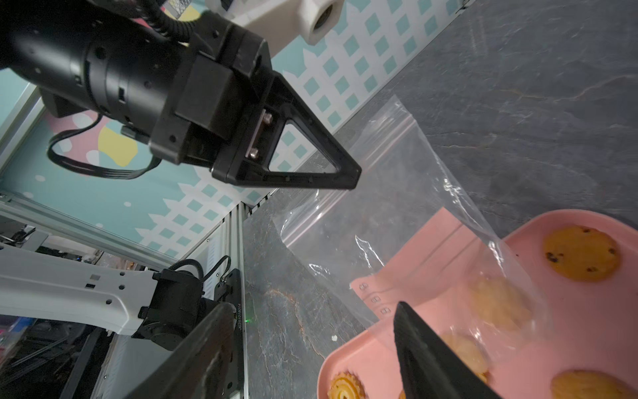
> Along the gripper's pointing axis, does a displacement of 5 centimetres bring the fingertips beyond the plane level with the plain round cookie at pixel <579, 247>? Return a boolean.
false
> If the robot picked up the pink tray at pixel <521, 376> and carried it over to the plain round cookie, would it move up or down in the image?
up
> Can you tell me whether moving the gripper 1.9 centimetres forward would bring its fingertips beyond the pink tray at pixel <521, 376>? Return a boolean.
false
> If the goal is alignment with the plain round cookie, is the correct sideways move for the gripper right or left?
right
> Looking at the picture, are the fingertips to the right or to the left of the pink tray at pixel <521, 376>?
left
